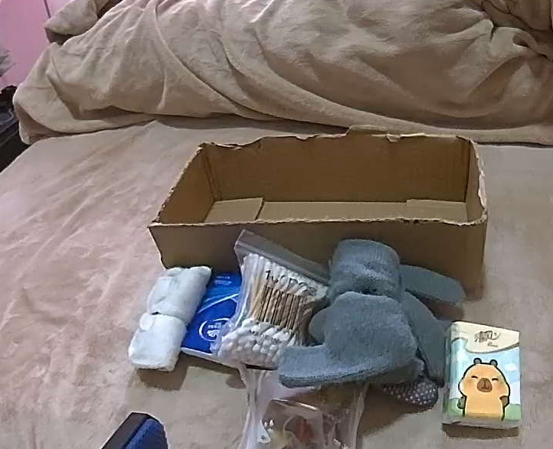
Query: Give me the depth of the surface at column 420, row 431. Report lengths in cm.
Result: Roughly 26.3cm from the viewpoint.
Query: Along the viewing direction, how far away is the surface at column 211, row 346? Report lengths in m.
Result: That's 0.304m.
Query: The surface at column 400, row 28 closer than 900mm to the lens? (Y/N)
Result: Y
